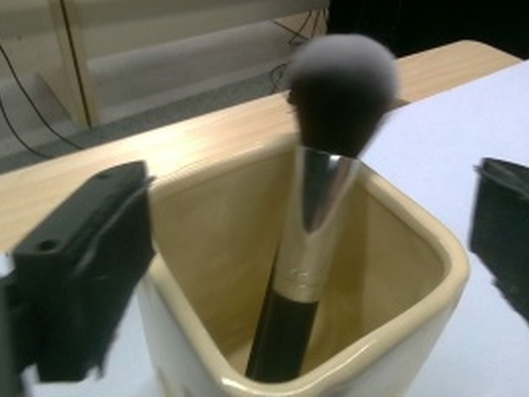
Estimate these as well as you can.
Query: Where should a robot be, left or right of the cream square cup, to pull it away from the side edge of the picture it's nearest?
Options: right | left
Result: left
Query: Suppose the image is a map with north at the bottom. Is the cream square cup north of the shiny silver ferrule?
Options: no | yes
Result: yes
